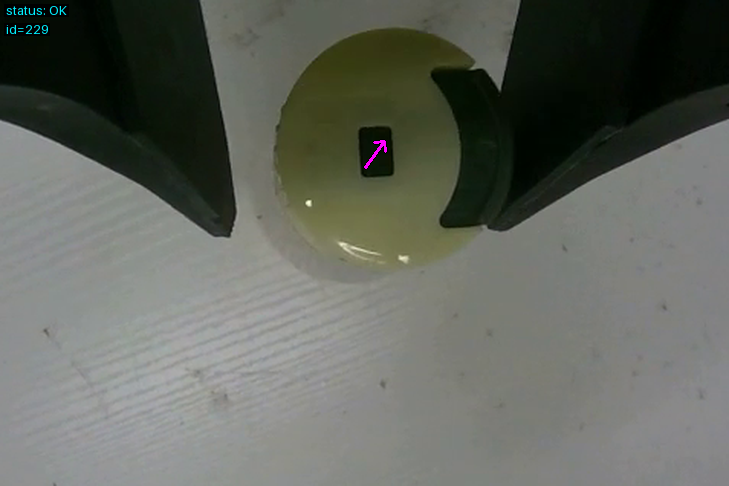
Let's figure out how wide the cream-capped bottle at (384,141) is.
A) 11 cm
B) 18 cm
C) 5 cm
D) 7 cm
C
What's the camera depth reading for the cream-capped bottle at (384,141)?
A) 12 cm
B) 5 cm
A
